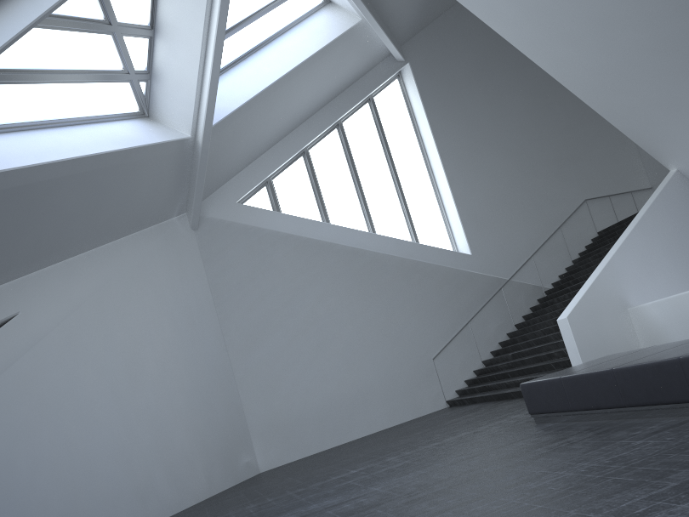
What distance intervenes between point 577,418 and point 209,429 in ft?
27.0

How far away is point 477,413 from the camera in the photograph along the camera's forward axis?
567 inches

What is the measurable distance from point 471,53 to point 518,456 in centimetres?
1752

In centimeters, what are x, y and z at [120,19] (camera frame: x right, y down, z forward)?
(-387, -414, 1329)

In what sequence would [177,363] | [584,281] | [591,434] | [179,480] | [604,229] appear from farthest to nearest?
[604,229]
[584,281]
[177,363]
[179,480]
[591,434]

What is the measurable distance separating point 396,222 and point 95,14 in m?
10.2

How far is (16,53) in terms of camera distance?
11155 millimetres

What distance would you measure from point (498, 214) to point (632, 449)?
1581 cm

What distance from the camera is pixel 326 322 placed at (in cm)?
1809

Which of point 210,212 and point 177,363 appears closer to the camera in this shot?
point 177,363

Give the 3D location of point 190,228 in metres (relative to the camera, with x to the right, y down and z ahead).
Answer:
(-3.44, -0.67, 17.08)

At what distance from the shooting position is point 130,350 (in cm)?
1338

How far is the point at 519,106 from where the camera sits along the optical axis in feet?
76.8

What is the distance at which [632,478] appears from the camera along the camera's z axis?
5.26 metres

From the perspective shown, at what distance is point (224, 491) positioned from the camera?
14563 mm

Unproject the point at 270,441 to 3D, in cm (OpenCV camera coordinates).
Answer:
(-161, 404, 1660)

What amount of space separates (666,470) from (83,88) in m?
11.3

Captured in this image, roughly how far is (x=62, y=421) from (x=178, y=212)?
254 inches

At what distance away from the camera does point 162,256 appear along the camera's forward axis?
15528 millimetres

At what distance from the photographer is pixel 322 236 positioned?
61.4 feet

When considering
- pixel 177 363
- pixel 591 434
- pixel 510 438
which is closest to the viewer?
pixel 591 434

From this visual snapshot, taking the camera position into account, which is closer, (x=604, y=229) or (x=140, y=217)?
(x=140, y=217)

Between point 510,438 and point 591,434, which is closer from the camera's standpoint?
point 591,434
